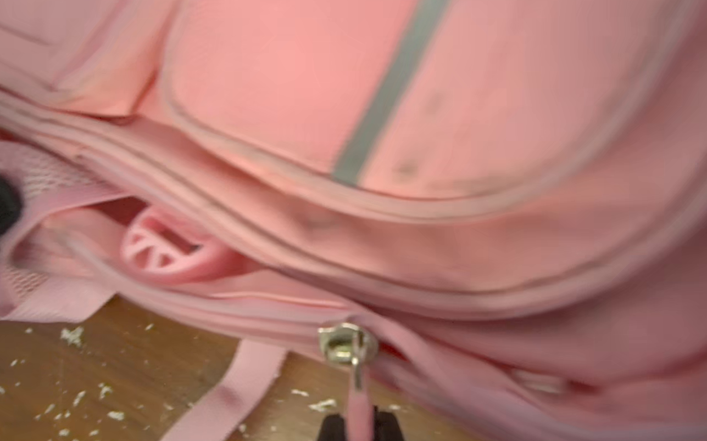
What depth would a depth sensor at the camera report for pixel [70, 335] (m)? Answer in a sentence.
I'd say 0.203 m.
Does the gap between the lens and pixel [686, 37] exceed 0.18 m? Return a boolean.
false
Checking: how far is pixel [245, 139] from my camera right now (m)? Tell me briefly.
Approximately 0.120 m.
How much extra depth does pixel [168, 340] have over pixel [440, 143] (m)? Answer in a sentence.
It's 0.096 m deeper.
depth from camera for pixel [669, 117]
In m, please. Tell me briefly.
Approximately 0.093 m.
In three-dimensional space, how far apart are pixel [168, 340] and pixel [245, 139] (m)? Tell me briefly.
About 0.137 m.
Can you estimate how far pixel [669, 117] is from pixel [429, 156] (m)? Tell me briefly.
Roughly 0.055 m.
